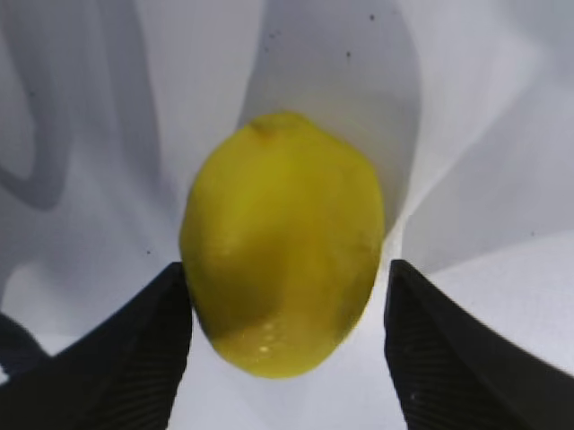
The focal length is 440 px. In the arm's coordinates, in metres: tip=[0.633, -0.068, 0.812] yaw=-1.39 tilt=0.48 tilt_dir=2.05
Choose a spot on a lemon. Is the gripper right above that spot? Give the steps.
Lemon: at (282, 282)
Spot straight below the gripper: (284, 291)
Error right in the image ≈ 0.005 m
Error up in the image ≈ 0.016 m
Image right, in the arm's axes = (cos(yaw), sin(yaw)) = (cos(-1.39), sin(-1.39)) = (0.180, -0.984)
Image up, in the arm's axes = (-sin(yaw), cos(yaw)) = (0.984, 0.180)
Move = error right × image right + error up × image up = 0.005 × (0.180, -0.984) + 0.016 × (0.984, 0.180) = (0.017, -0.002) m
Goal = tip + move = (0.633, -0.068) + (0.017, -0.002) = (0.650, -0.070) m
Length of the move = √(0.017² + (-0.002)²) = 0.017 m
Lined up (within 0.02 m)? 0.017 < 0.02, so yes
